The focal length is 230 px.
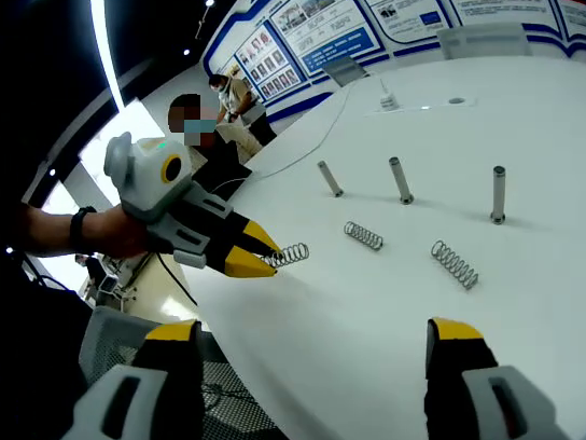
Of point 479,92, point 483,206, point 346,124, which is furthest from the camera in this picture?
point 346,124

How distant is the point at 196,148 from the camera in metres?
0.962

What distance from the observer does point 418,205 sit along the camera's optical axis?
229mm

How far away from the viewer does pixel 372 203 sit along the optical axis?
27.9 centimetres

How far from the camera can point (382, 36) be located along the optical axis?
4.965 ft

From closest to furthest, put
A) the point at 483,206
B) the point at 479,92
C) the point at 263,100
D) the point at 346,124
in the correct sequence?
the point at 483,206 → the point at 479,92 → the point at 346,124 → the point at 263,100

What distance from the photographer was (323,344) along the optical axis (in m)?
0.178

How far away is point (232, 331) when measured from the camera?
25.1cm

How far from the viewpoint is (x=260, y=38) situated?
7.956 ft

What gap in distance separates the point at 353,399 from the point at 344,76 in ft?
7.067

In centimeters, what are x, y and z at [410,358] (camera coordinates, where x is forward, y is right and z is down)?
(12.7, 8.3, 10.3)

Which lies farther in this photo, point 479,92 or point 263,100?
point 263,100

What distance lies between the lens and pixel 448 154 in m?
0.254

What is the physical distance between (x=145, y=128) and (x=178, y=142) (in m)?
4.743

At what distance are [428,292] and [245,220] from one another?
18.6 cm

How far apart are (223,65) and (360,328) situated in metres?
4.626

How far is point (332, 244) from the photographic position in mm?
268

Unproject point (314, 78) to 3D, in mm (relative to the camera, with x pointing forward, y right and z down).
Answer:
(2520, 231, -1832)

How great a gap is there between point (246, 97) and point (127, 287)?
157.55 inches

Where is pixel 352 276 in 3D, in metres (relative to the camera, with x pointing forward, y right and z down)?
(0.216, 0.059, 0.057)

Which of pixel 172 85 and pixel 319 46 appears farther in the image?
pixel 172 85

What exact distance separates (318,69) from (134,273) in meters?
4.680
